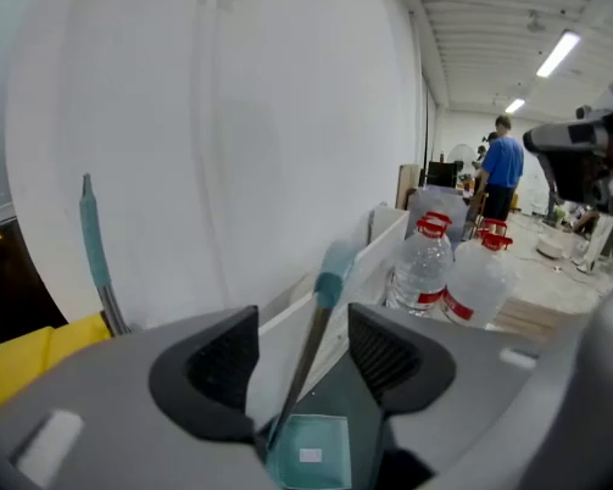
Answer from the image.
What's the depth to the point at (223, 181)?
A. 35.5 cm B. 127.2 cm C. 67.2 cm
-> A
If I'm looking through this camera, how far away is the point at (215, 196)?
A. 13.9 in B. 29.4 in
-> A
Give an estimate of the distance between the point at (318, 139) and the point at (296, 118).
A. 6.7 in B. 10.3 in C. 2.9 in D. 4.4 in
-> D
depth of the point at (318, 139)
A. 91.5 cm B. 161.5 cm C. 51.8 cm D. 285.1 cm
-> C
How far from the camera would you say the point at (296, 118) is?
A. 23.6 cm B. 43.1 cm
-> B
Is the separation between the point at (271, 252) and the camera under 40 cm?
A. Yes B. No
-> B
